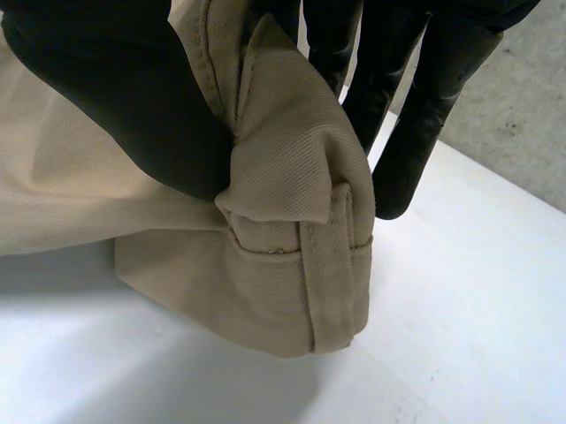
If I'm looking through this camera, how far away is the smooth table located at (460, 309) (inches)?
13.4

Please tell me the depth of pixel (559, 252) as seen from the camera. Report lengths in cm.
45.4

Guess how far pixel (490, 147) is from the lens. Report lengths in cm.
59.4

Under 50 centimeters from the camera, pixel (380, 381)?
Yep

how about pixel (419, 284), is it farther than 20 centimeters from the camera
Yep

